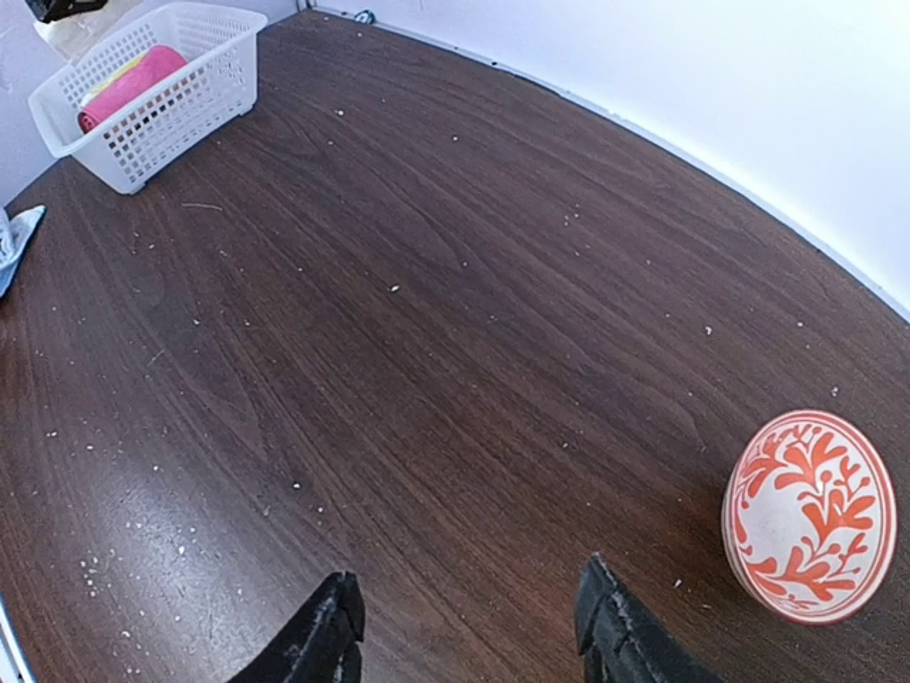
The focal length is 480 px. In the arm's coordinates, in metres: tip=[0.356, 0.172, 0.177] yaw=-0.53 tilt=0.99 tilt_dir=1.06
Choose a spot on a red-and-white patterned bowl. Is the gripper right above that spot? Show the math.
Red-and-white patterned bowl: pixel (811, 515)
Where the gripper would land: (478, 608)
Error right in the image: about 0.200 m
Error up in the image: about 0.027 m
Image right, in the arm's axes = (cos(yaw), sin(yaw)) = (cos(-0.53), sin(-0.53)) = (0.863, -0.506)
Image up, in the arm's axes = (-sin(yaw), cos(yaw)) = (0.506, 0.863)
Move = error right * image right + error up * image up = 0.200 * (0.863, -0.506) + 0.027 * (0.506, 0.863) = (0.186, -0.078) m
Goal = tip + move = (0.356, 0.172) + (0.186, -0.078) = (0.542, 0.094) m
Length of the move = sqrt(0.186^2 + (-0.078)^2) = 0.202 m
Lined up (within 0.02 m)? 0.202 >= 0.02, so no
